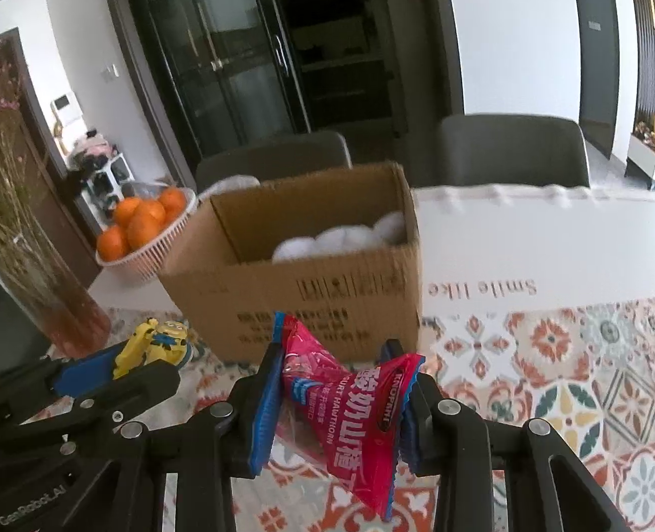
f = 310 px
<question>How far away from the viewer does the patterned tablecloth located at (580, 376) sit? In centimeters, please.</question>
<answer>23.0 cm</answer>
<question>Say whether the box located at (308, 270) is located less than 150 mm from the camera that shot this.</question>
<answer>No</answer>
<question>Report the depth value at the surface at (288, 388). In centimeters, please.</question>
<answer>10.4 cm</answer>
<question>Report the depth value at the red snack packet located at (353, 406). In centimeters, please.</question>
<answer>8.4 cm</answer>
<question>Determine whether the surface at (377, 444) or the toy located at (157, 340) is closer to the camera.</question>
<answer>The surface at (377, 444)</answer>
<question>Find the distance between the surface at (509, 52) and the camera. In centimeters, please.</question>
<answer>87.8 cm</answer>
